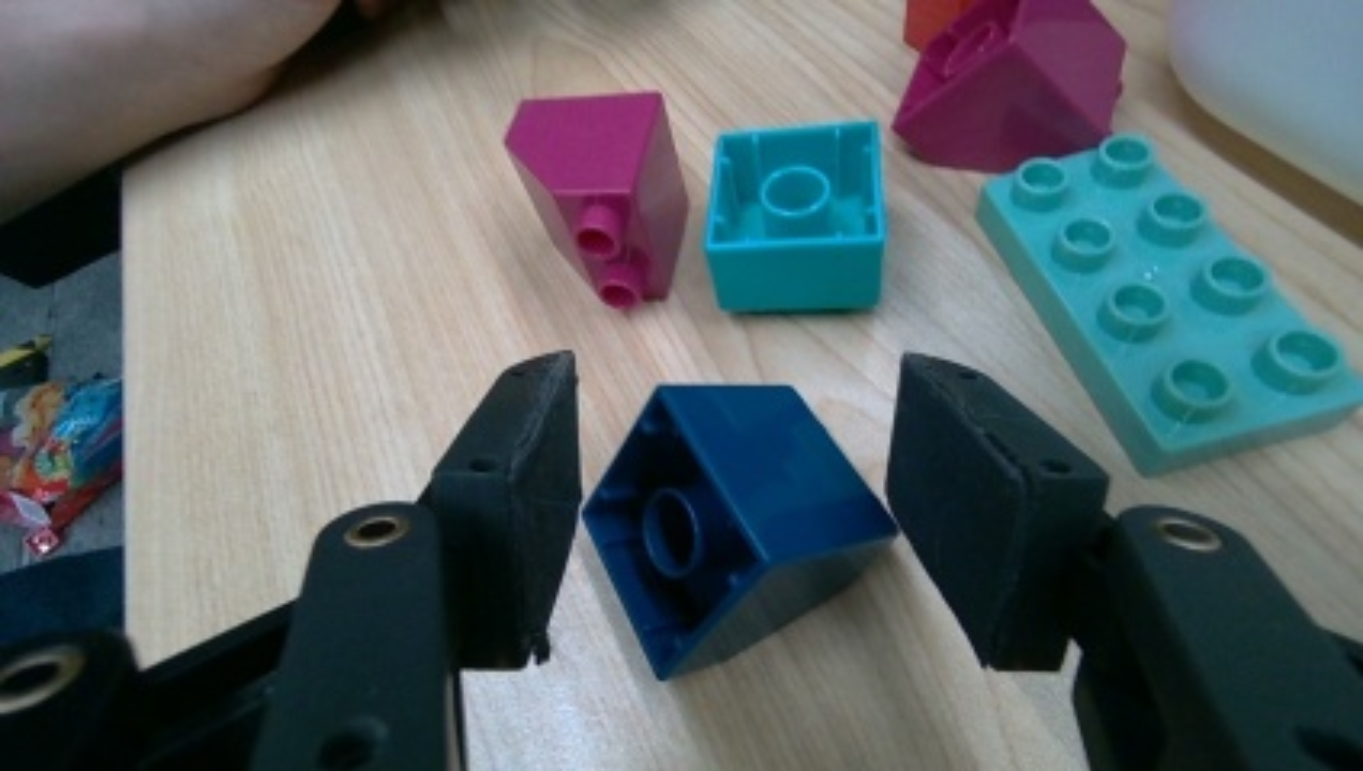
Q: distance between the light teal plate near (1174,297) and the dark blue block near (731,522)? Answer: 8.7 centimetres.
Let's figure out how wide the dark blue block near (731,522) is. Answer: 4.1 centimetres.
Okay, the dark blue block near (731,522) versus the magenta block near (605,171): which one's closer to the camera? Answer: The dark blue block.
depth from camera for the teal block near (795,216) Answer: 12.8 centimetres.
